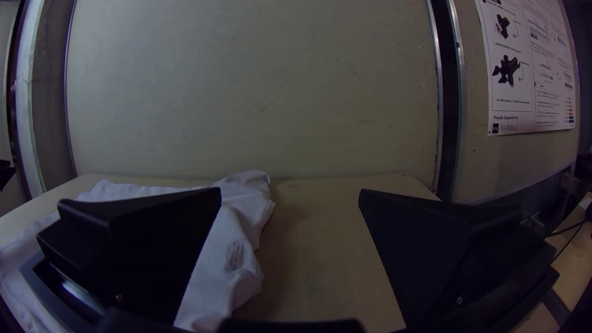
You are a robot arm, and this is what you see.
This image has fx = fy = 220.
Please estimate how far the spot at pixel (339, 66) lies from the spot at pixel (331, 84). Use inches. -> 2.0 inches
Camera-to-spot at pixel (272, 305) range, in inches? -> 8.2 inches
Say how much deeper the spot at pixel (339, 66) sits than the spot at pixel (261, 257). Use inches. -> 8.4 inches
Along the viewing direction, how far away is the spot at pixel (386, 207), in inches? -> 3.3 inches
What distance is the spot at pixel (367, 38) from the camera at, in inches? -> 18.7 inches
How far from the spot at pixel (272, 305) is the spot at pixel (379, 268), in inches? -> 5.5 inches
In this picture, how far from the camera is the spot at pixel (331, 84), in inches? -> 20.4 inches
What is the distance between the spot at pixel (367, 38) and the spot at pixel (261, 257), measured point to point, in inches? -> 21.4 inches
